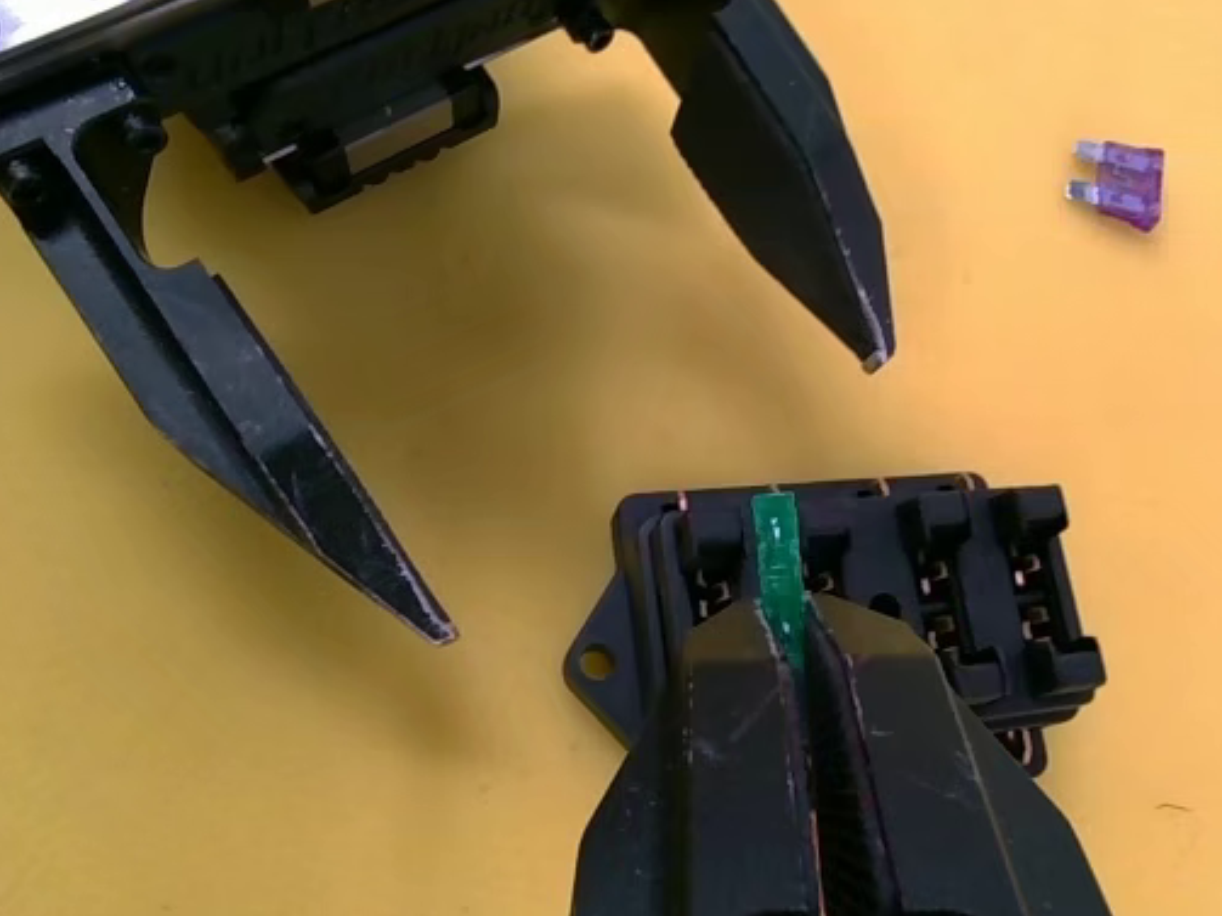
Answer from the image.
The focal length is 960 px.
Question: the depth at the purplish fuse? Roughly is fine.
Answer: The depth is 7 inches.

